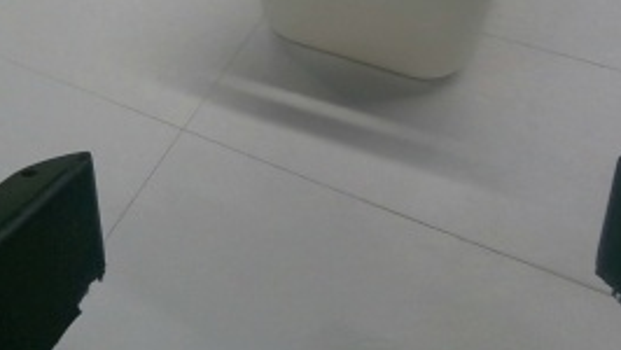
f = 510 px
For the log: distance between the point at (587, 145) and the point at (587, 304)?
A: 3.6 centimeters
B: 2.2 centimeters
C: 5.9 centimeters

C

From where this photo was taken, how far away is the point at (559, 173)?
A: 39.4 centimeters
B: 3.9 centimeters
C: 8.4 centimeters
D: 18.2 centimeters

D

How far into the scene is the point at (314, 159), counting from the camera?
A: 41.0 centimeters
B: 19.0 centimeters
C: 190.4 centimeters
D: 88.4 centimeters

B

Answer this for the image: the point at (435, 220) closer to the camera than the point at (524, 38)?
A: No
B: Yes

B

